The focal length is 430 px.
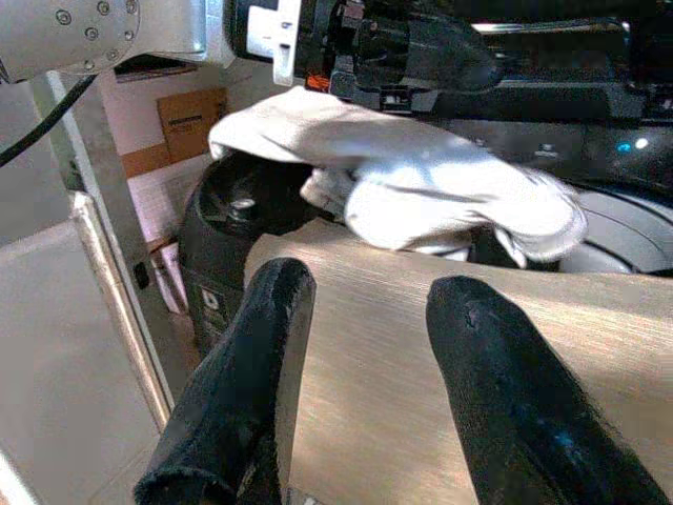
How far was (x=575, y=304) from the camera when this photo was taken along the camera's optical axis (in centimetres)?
25.2

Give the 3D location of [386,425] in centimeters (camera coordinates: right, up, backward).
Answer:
(4.1, -14.5, -34.7)

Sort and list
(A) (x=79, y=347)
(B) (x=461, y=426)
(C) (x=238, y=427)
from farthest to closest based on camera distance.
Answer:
1. (A) (x=79, y=347)
2. (B) (x=461, y=426)
3. (C) (x=238, y=427)

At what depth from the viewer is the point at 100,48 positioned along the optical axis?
0.593ft

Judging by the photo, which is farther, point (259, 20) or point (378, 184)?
point (378, 184)

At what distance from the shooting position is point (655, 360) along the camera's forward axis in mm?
237

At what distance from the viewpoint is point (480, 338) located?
0.074 meters

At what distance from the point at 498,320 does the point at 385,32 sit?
177 mm

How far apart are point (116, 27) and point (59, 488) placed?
1.482ft

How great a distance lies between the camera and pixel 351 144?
0.345 metres

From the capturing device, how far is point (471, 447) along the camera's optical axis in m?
0.076

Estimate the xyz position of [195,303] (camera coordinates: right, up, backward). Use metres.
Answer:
(-0.152, -0.060, -0.458)

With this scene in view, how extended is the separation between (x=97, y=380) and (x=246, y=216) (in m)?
0.238

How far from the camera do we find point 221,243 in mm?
400

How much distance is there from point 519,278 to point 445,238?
0.250 feet

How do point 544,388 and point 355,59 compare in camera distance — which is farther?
point 355,59

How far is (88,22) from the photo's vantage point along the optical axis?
17.1 cm

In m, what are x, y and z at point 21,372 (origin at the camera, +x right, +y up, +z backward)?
(-0.286, -0.114, -0.386)

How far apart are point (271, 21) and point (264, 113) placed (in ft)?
0.687

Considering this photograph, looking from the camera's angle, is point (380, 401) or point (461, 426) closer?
point (461, 426)

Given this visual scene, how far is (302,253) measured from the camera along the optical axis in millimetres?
333

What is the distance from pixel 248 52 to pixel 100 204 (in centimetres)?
26.1

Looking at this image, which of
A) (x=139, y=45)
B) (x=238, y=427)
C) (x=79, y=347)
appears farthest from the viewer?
(x=79, y=347)
